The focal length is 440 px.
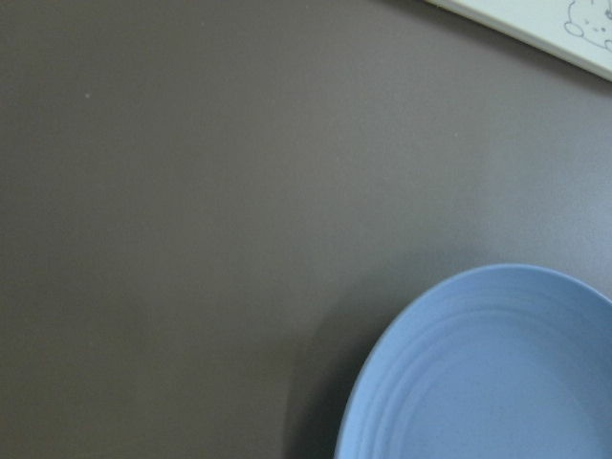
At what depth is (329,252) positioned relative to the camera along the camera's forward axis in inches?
9.78

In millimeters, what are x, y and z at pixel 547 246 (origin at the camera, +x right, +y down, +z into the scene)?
(160, 9, 294)

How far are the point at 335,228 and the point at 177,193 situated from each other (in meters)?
0.09

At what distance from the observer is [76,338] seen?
0.658 feet

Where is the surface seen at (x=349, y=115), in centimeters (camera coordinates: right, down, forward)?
(2.7, -7.3, 27.9)

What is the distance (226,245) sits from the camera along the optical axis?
23.3 centimetres

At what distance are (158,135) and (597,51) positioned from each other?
0.35 meters

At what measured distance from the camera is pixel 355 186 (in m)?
0.27

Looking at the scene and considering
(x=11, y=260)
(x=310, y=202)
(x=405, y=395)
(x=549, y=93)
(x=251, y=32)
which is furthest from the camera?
(x=549, y=93)

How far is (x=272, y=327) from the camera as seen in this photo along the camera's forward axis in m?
0.23

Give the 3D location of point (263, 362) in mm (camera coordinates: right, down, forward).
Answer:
(-21, 65, 221)

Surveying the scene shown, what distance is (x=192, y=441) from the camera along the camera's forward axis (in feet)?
0.66

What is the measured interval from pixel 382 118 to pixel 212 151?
0.368 feet

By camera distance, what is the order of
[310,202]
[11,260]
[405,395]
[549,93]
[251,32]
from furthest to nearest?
[549,93]
[251,32]
[310,202]
[405,395]
[11,260]

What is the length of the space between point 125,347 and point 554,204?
28.3 centimetres

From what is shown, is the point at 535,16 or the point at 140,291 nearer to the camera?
the point at 140,291

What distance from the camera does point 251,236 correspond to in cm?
23.8

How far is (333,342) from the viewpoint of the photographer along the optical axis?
0.23m

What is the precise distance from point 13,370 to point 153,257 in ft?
0.25

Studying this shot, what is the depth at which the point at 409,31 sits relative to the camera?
31.4 cm

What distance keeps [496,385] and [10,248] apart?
26.0 cm

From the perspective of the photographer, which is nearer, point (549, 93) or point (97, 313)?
point (97, 313)

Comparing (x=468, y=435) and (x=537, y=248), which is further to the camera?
(x=537, y=248)
